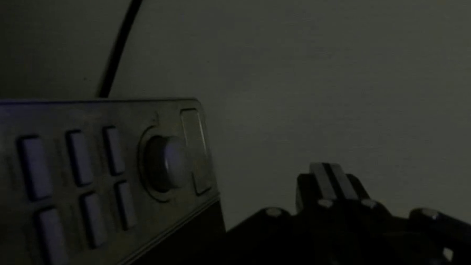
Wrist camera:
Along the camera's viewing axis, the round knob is 20.5 cm out.
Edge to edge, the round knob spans 2.6 cm.
